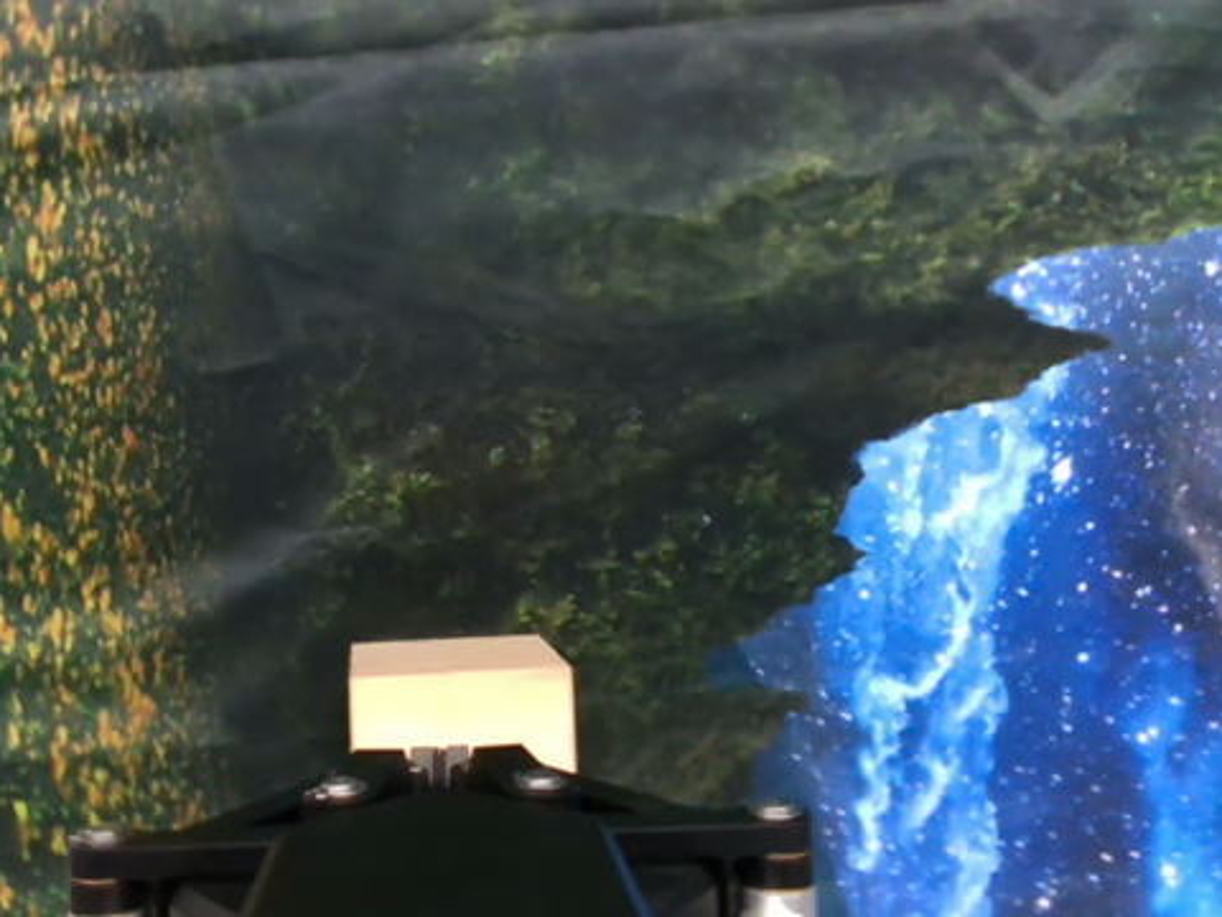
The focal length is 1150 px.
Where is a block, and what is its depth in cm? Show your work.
Pixel: (474, 691)
Edges: (350, 703), (574, 703)
Size in pixels = 574 - 350 = 224 px
Actual size ≈ 6.0 cm
Depth = focal length * actual size / size in pixels = 1150 * 6.0 / 224 = 30.8 cm
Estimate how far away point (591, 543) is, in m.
0.368
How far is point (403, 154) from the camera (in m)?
0.363
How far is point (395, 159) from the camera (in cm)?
36.3
